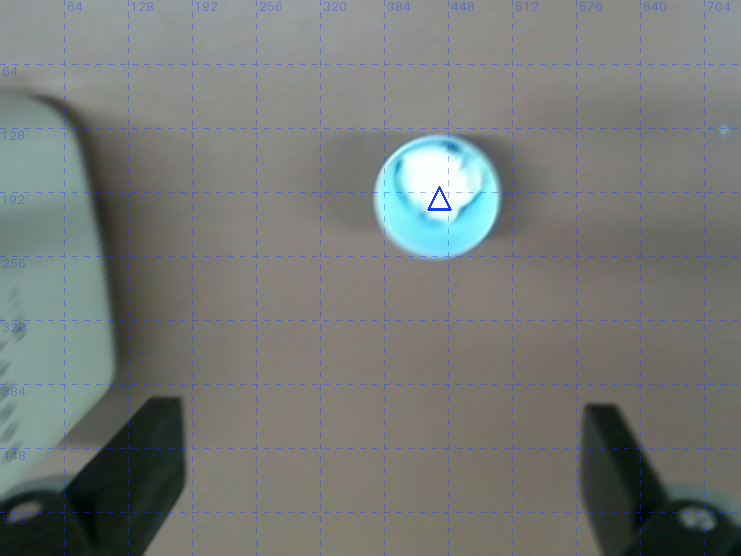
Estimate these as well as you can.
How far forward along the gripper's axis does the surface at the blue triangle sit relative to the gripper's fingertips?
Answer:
The surface at the blue triangle: 311 mm.
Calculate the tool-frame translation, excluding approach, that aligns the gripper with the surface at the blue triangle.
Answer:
Just 19 mm to the right and 25 mm up.
